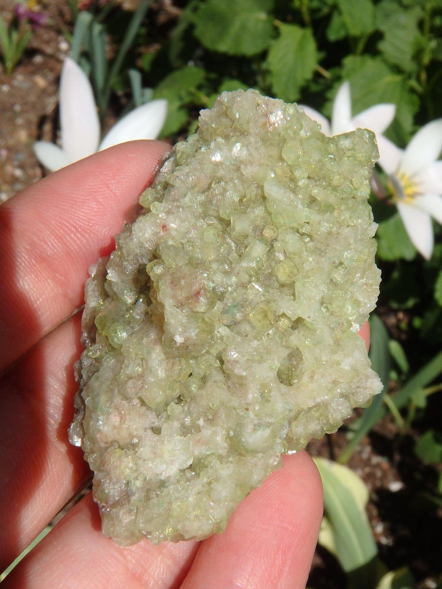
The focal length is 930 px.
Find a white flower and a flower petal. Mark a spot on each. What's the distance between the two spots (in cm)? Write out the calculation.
White flower: at (89, 122), depth ~ 34.1 cm
Flower petal: at (77, 113), depth ~ 34.1 cm
Offset across the image ~ 0.5 cm
Depth offset = 34.1 - 34.1 = 0.0 cm
Distance = sqrt(offset across the image**2 + depth offset**2) = sqrt(0.5**2 + 0.0**2) = 0.5 cm
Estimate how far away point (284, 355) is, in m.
0.253
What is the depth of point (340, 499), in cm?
32.4
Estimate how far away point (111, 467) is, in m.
0.252
